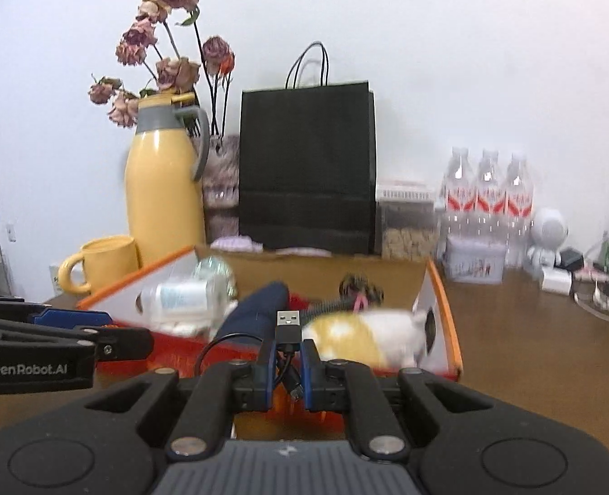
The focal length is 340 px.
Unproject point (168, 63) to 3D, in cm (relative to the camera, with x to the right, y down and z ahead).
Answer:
(-23.3, -32.7, 49.7)

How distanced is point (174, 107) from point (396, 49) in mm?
436

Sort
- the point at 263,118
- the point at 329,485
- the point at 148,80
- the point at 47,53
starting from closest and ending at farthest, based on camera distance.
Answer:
the point at 329,485 → the point at 263,118 → the point at 148,80 → the point at 47,53

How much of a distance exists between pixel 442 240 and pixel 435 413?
0.555 m

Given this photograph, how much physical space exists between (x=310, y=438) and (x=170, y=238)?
0.408 meters

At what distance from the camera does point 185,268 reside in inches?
17.21

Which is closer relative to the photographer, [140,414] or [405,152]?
[140,414]

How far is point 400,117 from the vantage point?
61.0 cm

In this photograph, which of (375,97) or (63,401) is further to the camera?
(375,97)

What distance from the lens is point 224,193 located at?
0.637 m

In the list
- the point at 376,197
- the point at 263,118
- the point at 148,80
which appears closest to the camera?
the point at 376,197

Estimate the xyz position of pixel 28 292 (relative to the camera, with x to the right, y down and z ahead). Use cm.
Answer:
(-131.5, 19.6, 120.7)

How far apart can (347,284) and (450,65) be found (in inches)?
20.75

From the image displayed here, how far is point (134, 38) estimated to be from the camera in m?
0.467

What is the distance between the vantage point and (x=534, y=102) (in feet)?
1.684

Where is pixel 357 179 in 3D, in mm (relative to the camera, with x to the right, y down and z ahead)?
(89, -114, 554)

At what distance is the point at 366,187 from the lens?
551mm

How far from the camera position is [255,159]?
0.612 m

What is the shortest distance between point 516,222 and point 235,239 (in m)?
0.505

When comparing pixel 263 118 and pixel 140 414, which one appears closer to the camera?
pixel 140 414

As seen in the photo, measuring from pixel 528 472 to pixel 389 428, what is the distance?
1.21 inches

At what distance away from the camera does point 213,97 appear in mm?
562

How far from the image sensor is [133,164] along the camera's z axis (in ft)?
1.620
